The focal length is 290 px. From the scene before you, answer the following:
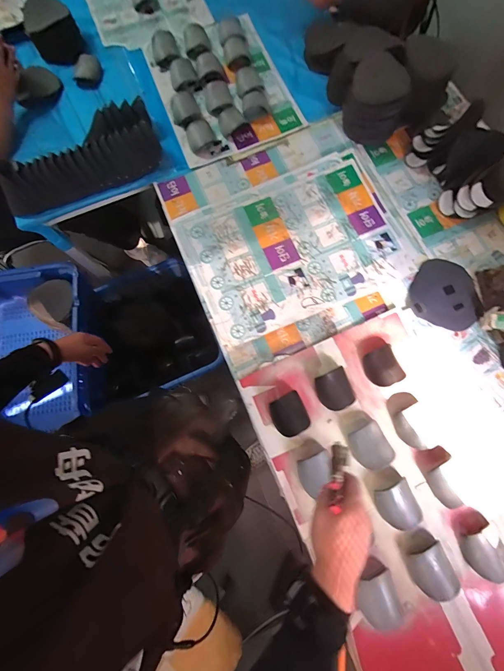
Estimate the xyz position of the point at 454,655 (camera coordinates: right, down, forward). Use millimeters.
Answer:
(424, 670, 608)

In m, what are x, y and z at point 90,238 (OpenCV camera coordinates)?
(-0.731, -0.439, 1.315)

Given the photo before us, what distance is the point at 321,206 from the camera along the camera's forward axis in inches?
33.47

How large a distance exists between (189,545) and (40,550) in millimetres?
235

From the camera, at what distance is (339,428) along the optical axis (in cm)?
70.1

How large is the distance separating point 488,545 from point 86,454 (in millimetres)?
796

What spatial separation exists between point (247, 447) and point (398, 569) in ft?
2.720

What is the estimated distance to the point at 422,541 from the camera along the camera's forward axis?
62.8cm

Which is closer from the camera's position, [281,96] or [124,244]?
[281,96]

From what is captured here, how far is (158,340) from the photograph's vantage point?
52.00 inches

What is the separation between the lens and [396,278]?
790mm

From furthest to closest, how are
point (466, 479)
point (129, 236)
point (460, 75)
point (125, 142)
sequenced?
point (460, 75)
point (129, 236)
point (125, 142)
point (466, 479)

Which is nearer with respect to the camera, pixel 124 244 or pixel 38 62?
pixel 38 62

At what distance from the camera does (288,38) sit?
104.9cm

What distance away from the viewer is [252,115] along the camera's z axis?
0.928 m

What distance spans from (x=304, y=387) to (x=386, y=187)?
0.652m

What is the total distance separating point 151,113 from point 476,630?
157.9 cm

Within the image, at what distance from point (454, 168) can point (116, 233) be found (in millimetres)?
1377

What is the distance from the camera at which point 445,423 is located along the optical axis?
2.307 ft

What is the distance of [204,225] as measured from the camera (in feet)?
2.746

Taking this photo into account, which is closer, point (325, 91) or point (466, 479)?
point (466, 479)

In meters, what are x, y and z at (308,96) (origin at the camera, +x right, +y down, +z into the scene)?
(0.186, -0.793, 0.964)

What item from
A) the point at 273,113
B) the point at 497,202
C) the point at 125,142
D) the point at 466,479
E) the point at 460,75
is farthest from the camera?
the point at 460,75
